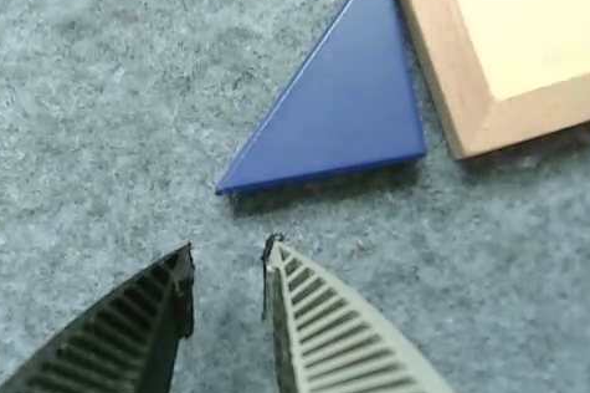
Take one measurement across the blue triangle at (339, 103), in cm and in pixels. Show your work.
Real size ~ 3.3 cm
Edge pixels: (295, 72), (416, 157)
Apparent size = sqrt((416 - 295)**2 + (157 - 72)**2) = 148 px
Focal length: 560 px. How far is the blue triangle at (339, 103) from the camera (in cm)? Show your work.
Depth = focal length * real size / apparent size = 560 * 3.3 / 148 = 12.5 cm
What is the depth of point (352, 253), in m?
0.132
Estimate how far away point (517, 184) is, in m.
0.128
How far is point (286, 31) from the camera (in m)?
0.138
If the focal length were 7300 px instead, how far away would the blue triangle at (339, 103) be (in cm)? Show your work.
Depth = focal length * real size / apparent size = 7300 * 3.3 / 148 = 162.8 cm
